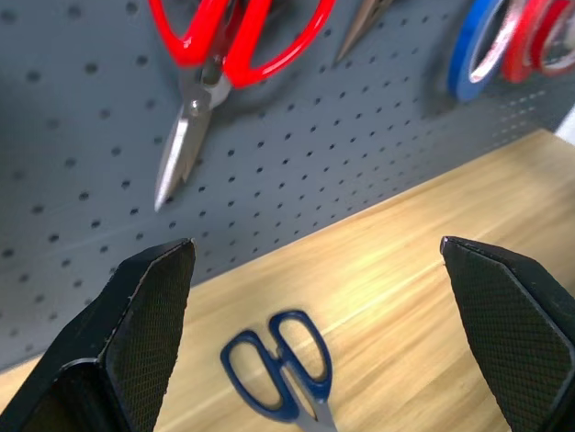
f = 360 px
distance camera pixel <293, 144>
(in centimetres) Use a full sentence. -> Pixel <293, 144> has a depth from the camera of 28.6 centimetres.
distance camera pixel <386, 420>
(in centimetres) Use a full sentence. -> Pixel <386, 420> has a depth from the camera of 26.3 centimetres.
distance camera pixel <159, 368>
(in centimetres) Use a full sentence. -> Pixel <159, 368> has a depth from the camera of 7.4 centimetres.
